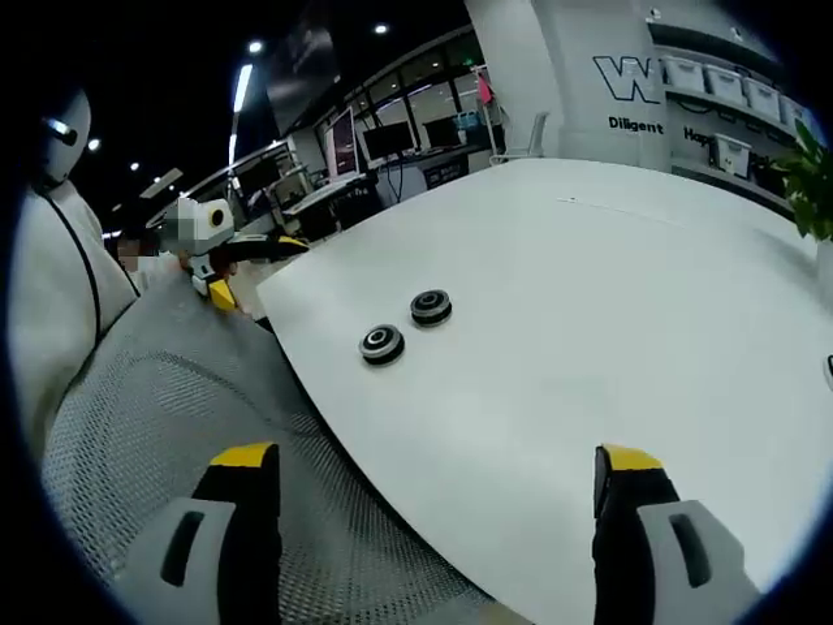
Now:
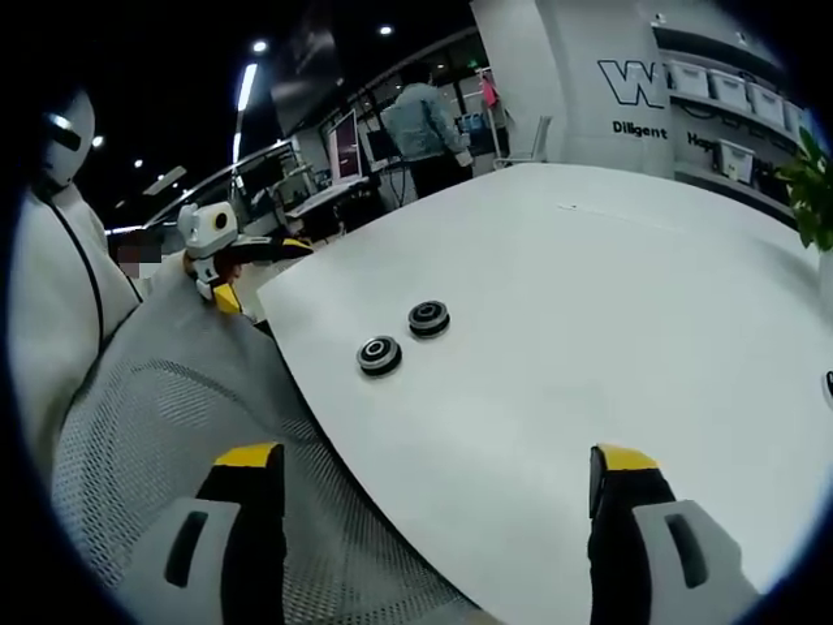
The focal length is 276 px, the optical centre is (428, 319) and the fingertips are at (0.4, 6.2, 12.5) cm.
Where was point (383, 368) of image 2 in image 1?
[385, 357]
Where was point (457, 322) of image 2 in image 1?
[459, 311]
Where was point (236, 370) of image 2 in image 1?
[235, 364]
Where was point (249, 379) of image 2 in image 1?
[249, 373]
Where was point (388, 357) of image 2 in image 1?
[390, 346]
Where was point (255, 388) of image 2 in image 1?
[255, 381]
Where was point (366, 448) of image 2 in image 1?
[370, 438]
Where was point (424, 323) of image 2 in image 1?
[427, 311]
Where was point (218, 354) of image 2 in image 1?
[216, 348]
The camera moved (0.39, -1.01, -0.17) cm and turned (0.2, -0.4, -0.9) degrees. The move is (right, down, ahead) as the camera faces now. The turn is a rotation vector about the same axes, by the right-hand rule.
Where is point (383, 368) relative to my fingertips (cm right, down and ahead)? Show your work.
In image 1: (385, 357)
Lens distortion: small
With the camera's turn undone = (385, 357) rotated by (-0.2, 0.4, 0.9) degrees = (386, 357)
Disparity in y = 357 - 368 = -11 px
Pixels from centre = 357 - 319 = 38 px
Depth = (focal length · move down - pixels from centre · move ahead) / disparity = (276 · (-1.01) - 38 · (-0.17)) / (-11) = (-278.76 - (-6.46)) / (-11) = -272.3 / (-11) = 24.8 cm
Right of the camera = (x - centre x) · depth / focal length = (383 - 428) · 24.8 / 276 = -4.0 cm
Down from the camera = (y - centre y) · depth / focal length = (368 - 319) · 24.8 / 276 = 4.4 cm
From the fingertips = (right, down, depth) - fingertips = (-4.0, 4.4, 24.8) - (0.4, 6.2, 12.5) = (-4.4, -1.8, 12.3) cm
If I closed now, would that point be between the fingertips? no
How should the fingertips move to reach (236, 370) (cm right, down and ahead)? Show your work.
In image 1: (235, 364)
Lens distortion: too large to triangulate
Estimated depth ≈ 23.8 cm
Right of the camera ≈ -20.4 cm
Down from the camera ≈ 5.4 cm
From the fingertips = (right, down, depth) - fingertips = (-20.4, 5.4, 23.8) - (0.4, 6.2, 12.5) = (-20.8, -0.8, 11.3) cm
If I closed now, would that point be between the fingertips? no
